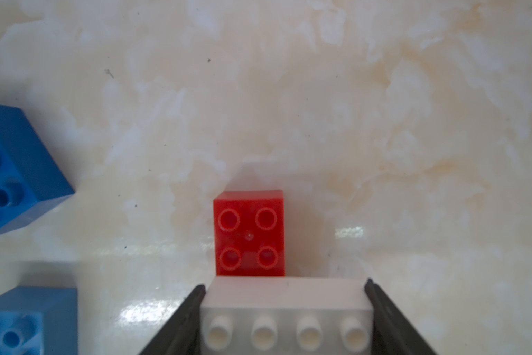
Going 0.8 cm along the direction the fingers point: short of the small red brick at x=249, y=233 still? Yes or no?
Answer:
yes
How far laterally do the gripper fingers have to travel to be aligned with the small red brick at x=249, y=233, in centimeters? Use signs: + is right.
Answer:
-1.7
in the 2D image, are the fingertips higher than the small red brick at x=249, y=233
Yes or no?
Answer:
no
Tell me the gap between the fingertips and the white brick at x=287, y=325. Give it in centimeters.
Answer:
2.1
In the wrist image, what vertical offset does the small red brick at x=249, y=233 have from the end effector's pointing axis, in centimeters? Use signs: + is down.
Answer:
-1.8
